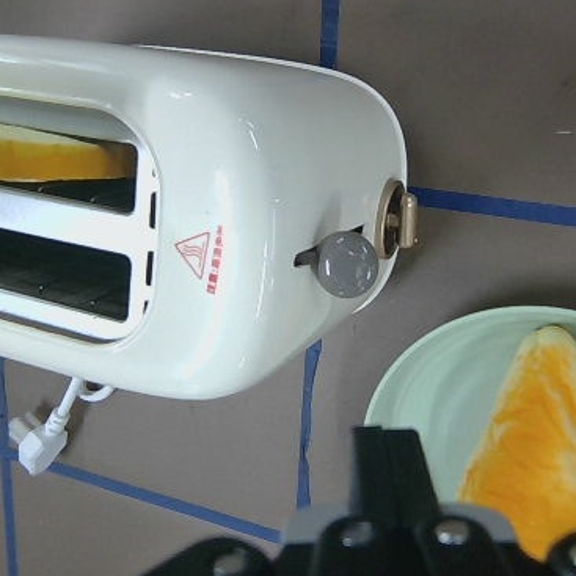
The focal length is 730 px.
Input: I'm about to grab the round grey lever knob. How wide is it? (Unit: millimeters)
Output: around 23 mm
